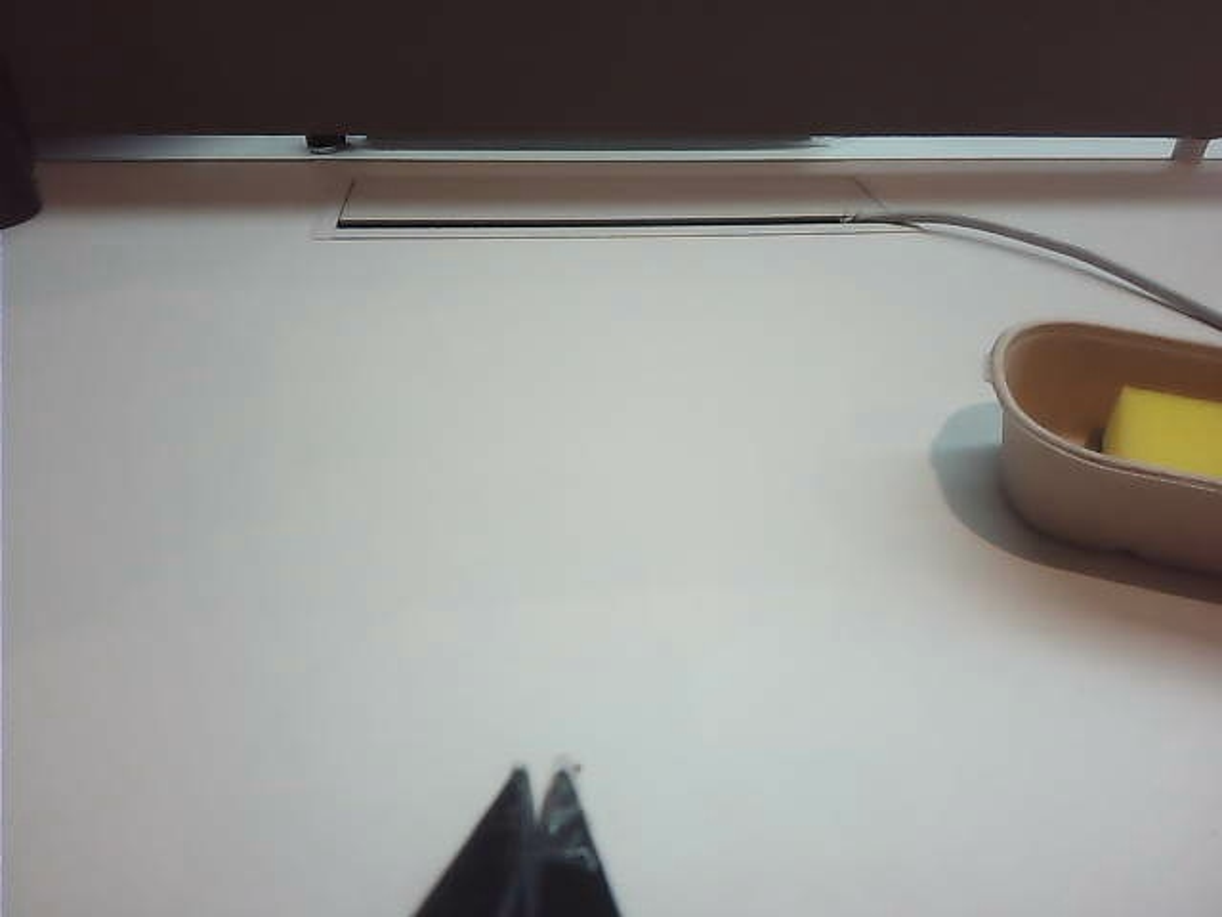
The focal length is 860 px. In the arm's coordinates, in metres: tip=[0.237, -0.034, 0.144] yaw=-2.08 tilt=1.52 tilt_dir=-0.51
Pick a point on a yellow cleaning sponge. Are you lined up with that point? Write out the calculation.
Yellow cleaning sponge: at (1165, 432)
Where the gripper would land if it went straight down: below the image
Gap right in the image ≈ 0.211 m
Gap up in the image ≈ 0.222 m
Image right, in the arm's axes = (cos(yaw), sin(yaw)) = (cos(-2.08), sin(-2.08)) = (-0.487, -0.873)
Image up, in the arm's axes = (-sin(yaw), cos(yaw)) = (0.873, -0.487)
Move = gap right * image right + gap up * image up = 0.211 * (-0.487, -0.873) + 0.222 * (0.873, -0.487) = (0.091, -0.292) m
Goal = tip + move = (0.237, -0.034) + (0.091, -0.292) = (0.328, -0.326) m
Length of the move = sqrt(0.091^2 + (-0.292)^2) = 0.306 m
Lined up (within 0.02 m)? 0.306 >= 0.02, so no
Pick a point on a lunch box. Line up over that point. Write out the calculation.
Lunch box: at (1098, 488)
Where the gripper would land if it went straight down: below the image
Gap right in the image ≈ 0.171 m
Gap up in the image ≈ 0.187 m
Image right, in the arm's axes = (cos(yaw), sin(yaw)) = (cos(-2.08), sin(-2.08)) = (-0.487, -0.873)
Image up, in the arm's axes = (-sin(yaw), cos(yaw)) = (0.873, -0.487)
Move = gap right * image right + gap up * image up = 0.171 * (-0.487, -0.873) + 0.187 * (0.873, -0.487) = (0.080, -0.240) m
Goal = tip + move = (0.237, -0.034) + (0.080, -0.240) = (0.317, -0.274) m
Length of the move = sqrt(0.080^2 + (-0.240)^2) = 0.253 m
Lined up before the move (within 0.02 m)? 0.253 >= 0.02, so no
